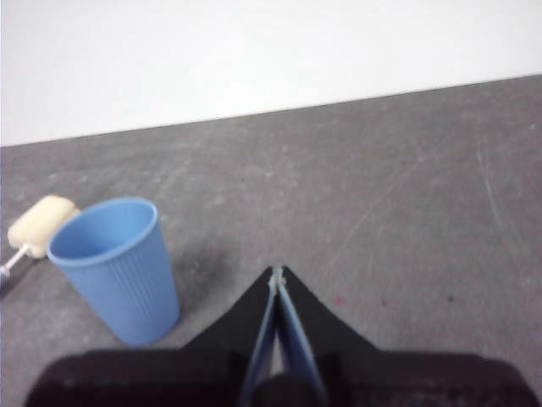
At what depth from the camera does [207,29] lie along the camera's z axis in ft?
2.283

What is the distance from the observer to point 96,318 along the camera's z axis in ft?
1.185

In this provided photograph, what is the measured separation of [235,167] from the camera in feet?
1.918

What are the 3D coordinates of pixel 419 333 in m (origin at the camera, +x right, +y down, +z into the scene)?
(0.106, 0.098, 0.286)

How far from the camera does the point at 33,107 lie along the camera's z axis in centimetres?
81.1

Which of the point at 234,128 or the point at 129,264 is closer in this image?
the point at 129,264

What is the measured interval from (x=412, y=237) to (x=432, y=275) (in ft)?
0.174

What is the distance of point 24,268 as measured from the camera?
45.2cm

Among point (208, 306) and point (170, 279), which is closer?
point (170, 279)

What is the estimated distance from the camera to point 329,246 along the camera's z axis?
0.389 meters

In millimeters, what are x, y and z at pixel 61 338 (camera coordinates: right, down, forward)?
(-195, 123, 346)

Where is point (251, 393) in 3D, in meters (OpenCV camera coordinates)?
(-0.004, 0.031, 0.062)

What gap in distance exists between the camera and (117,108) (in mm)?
797

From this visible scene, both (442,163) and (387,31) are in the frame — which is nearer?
(442,163)

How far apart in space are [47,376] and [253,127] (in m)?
0.683

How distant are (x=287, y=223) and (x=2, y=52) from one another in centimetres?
71.2

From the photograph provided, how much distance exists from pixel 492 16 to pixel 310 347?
29.41 inches

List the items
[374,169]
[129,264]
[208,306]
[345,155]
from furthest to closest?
[345,155] > [374,169] > [208,306] > [129,264]

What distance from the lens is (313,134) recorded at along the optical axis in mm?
631

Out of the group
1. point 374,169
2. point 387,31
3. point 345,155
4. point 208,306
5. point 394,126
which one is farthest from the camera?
point 387,31

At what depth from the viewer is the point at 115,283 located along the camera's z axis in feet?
0.912

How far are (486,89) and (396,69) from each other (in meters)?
0.155

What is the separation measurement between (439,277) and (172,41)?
0.627 metres
